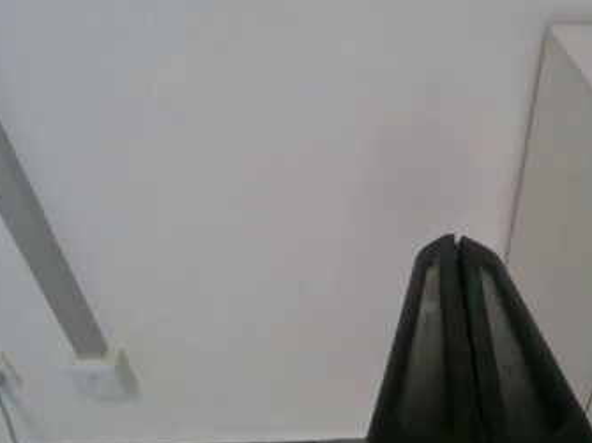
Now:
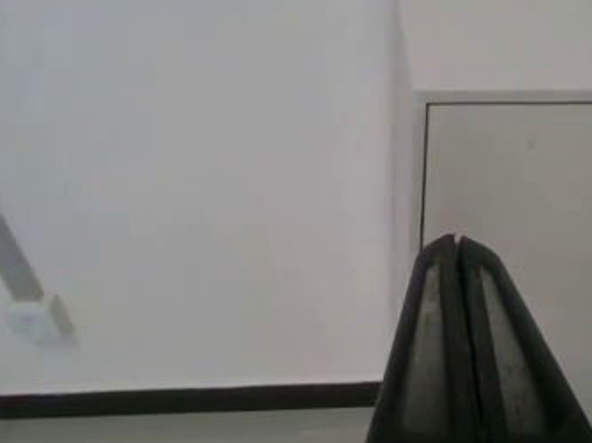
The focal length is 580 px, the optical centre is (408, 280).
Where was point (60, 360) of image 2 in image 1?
[121, 416]
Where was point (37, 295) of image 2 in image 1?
[102, 351]
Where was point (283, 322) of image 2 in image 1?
[366, 376]
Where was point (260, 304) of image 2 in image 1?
[344, 359]
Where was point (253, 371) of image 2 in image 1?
[327, 425]
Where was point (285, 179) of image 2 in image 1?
[388, 230]
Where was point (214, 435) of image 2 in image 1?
out of view
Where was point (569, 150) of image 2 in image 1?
out of view
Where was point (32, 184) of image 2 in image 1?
[107, 237]
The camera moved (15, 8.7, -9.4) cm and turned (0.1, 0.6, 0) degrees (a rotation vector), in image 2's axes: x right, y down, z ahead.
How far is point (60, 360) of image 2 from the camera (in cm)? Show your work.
Same point in image 1: (121, 416)
Lens distortion: small
Without the rotation = (121, 416) rotated by (-0.1, -0.6, 0) degrees = (113, 418)
Disparity in y = 418 − 360 = 58 px
Pixels from centre = 418 − 280 = 138 px
Depth = (focal length × move down − pixels from centre × move ahead) / disparity = (580 × 8.7 − 138 × (-9.4)) / 58 = (5046 − (-1297.2)) / 58 = 6343.2 / 58 = 109.4 cm
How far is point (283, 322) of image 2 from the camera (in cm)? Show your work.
Same point in image 1: (366, 376)
Lens distortion: small
Without the rotation = (366, 376) rotated by (-0.1, -0.6, 0) degrees = (360, 377)
Disparity in x = 360 − 283 = 77 px
Pixels from centre = 360 − 408 = -48 px
Depth = (focal length × move right − pixels from centre × move ahead) / disparity = (580 × 15 − (-48) × (-9.4)) / 77 = (8700 − 451.2) / 77 = 8248.8 / 77 = 107.1 cm
